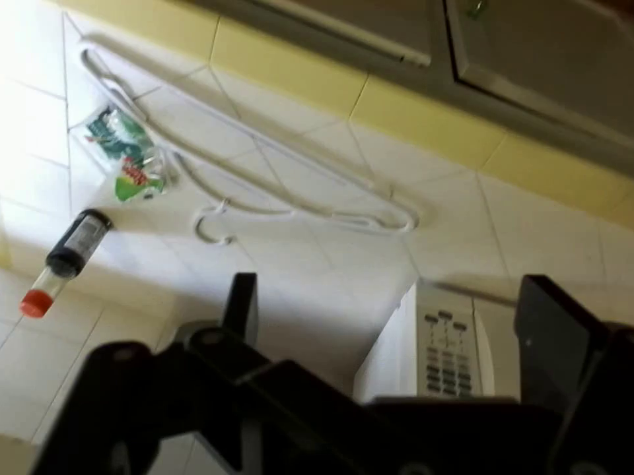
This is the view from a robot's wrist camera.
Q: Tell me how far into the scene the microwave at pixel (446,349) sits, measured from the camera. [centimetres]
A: approximately 58.5 centimetres
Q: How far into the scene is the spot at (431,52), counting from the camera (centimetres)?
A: approximately 59.8 centimetres
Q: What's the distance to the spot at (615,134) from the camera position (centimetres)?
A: approximately 59.6 centimetres
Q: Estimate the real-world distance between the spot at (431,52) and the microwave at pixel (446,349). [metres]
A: approximately 0.360 metres
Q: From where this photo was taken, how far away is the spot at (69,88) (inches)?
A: approximately 21.0 inches
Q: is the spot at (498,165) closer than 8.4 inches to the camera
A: nope
